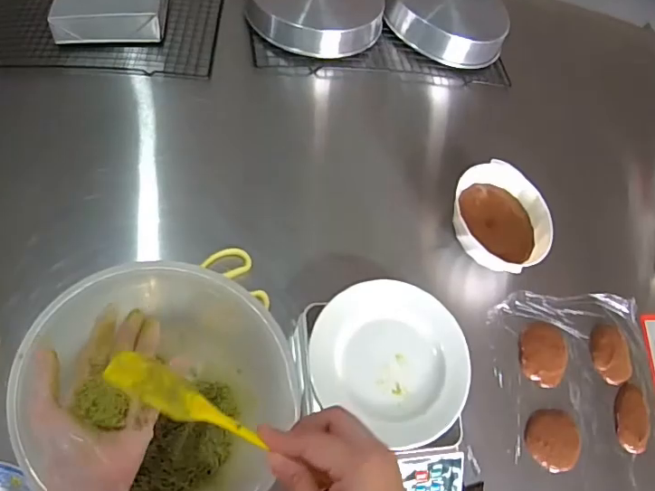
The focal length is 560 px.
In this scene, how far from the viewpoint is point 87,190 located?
72.62 inches

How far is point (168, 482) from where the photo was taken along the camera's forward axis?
46.4cm

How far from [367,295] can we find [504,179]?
0.867 ft

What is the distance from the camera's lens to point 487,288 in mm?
675

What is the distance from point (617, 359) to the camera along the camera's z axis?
0.652 m

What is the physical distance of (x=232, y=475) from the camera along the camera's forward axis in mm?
484

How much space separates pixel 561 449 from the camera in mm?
580

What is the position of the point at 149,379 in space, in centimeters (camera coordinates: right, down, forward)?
(-10.5, 8.1, 31.4)

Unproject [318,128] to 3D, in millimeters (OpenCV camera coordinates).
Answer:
(-7, -190, 898)

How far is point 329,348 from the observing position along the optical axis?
0.519 m

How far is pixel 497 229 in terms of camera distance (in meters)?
0.660

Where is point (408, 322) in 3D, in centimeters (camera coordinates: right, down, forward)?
(8.1, 7.2, 54.2)

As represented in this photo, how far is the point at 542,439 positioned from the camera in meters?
0.581
